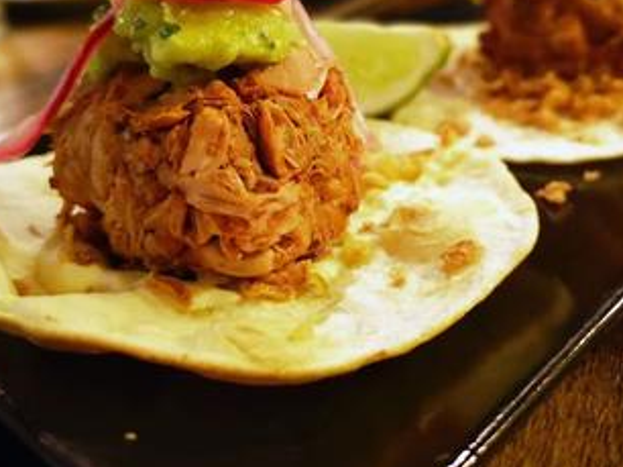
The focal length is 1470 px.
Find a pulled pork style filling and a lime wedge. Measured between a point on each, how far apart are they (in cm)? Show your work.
Pulled pork style filling: pixel (206, 174), depth ~ 27.5 cm
Lime wedge: pixel (385, 60), depth ~ 39.7 cm
Offset in the image plane ~ 4.7 cm
Depth offset = 39.7 - 27.5 = 12.2 cm
Distance = sqrt(offset in the image plane**2 + depth offset**2) = sqrt(4.7**2 + 12.2**2) = 13.1 cm
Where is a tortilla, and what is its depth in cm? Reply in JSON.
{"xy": [214, 325], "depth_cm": 27.2}
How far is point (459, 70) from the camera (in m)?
0.434
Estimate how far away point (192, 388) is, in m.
0.257
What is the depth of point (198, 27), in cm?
27.9
